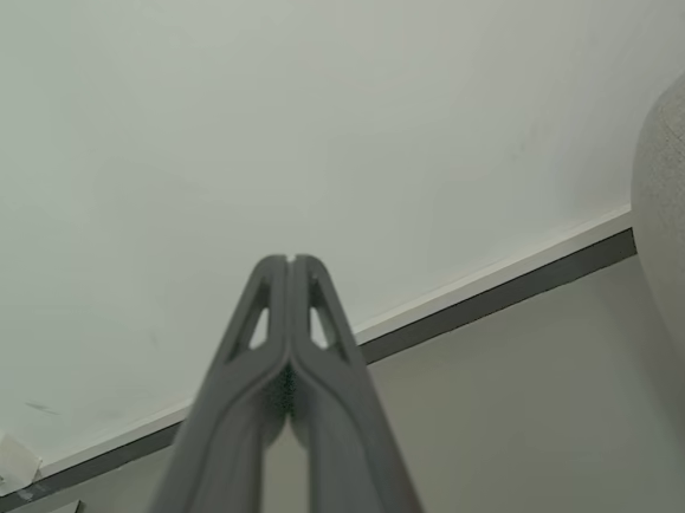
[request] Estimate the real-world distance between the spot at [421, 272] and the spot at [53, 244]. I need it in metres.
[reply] Somewhere around 0.481 metres.
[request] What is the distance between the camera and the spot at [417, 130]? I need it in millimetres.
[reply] Depth: 646 millimetres.
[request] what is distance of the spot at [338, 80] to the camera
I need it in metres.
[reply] It's about 0.610 metres away.
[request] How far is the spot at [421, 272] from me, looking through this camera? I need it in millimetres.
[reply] Its depth is about 761 millimetres.
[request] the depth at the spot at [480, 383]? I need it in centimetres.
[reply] The depth is 72.9 centimetres.
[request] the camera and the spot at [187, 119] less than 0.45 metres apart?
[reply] No.
